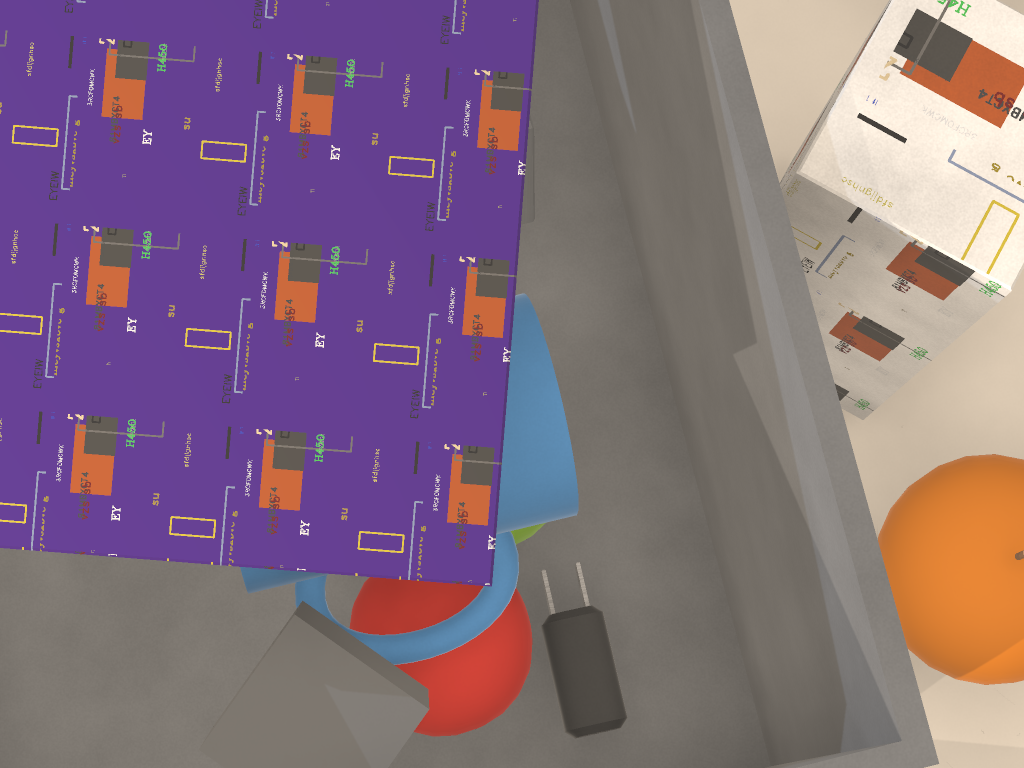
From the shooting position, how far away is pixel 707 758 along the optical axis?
0.850 meters

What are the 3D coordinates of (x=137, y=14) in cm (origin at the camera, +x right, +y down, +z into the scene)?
(-10.4, -10.3, 65.4)

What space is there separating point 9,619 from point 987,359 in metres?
0.375

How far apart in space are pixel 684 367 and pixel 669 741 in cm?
13.6

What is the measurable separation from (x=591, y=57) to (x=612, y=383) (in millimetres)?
123

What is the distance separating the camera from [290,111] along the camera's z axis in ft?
2.146

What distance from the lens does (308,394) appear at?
0.653m

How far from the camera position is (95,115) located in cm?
65.3

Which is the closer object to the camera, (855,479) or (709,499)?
(855,479)

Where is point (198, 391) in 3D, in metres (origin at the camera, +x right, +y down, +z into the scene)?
(-0.087, 0.002, 0.652)

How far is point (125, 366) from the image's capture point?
2.138 feet

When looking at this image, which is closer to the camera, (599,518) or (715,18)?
(715,18)

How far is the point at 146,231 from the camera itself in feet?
2.141

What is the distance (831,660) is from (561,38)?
0.300 m

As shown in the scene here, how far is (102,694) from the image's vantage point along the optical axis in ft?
2.763

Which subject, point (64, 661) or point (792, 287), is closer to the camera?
point (792, 287)

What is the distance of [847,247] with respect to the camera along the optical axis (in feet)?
2.335

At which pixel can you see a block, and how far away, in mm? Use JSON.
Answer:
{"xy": [318, 704], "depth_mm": 707}
